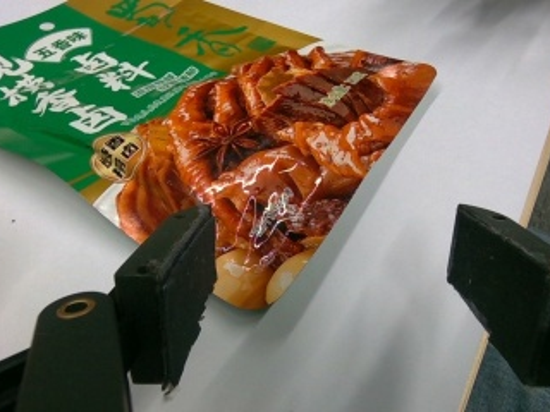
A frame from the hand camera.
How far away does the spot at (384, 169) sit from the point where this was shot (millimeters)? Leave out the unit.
164
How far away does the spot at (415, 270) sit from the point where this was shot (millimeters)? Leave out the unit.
133
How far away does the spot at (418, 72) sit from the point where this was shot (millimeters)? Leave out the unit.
195
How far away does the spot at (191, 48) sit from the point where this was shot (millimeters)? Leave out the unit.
222
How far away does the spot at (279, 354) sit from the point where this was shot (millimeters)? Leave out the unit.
118
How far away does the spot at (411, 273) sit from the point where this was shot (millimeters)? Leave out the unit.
132
